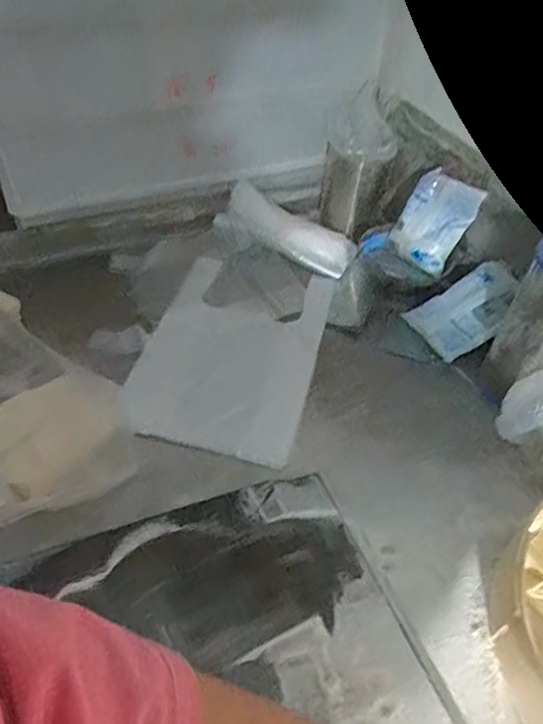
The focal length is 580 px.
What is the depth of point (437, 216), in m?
0.807
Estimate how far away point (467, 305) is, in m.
0.790
